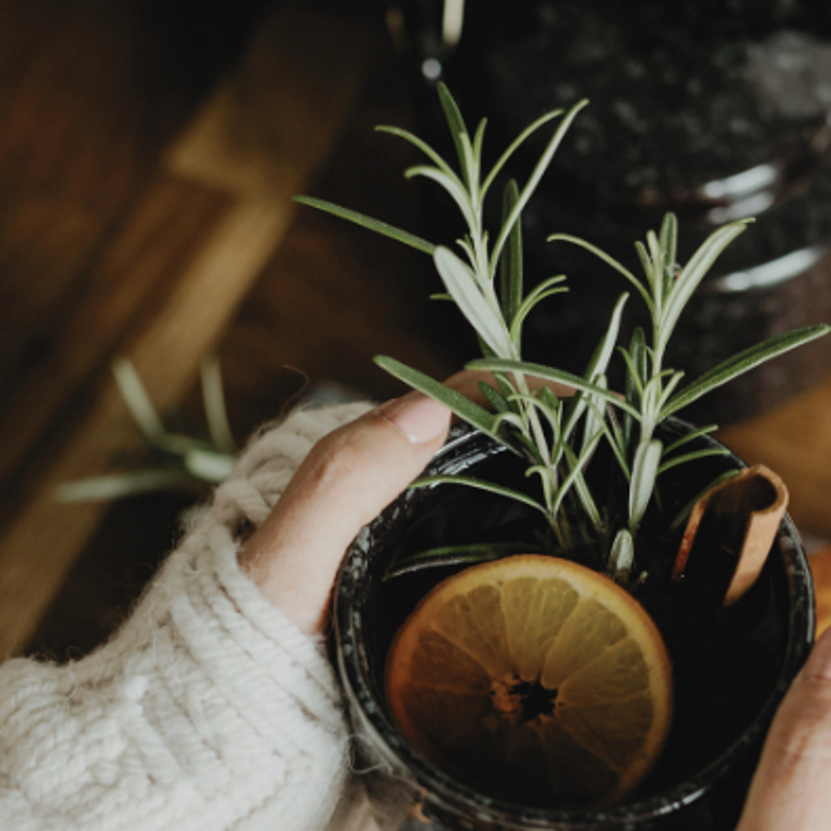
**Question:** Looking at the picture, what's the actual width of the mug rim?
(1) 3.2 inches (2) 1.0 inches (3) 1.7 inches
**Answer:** (1) 3.2 inches

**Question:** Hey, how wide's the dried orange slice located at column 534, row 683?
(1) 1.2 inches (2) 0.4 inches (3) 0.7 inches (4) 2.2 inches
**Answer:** (4) 2.2 inches

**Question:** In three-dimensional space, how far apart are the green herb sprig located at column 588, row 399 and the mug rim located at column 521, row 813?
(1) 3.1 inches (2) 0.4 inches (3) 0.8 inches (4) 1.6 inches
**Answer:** (1) 3.1 inches

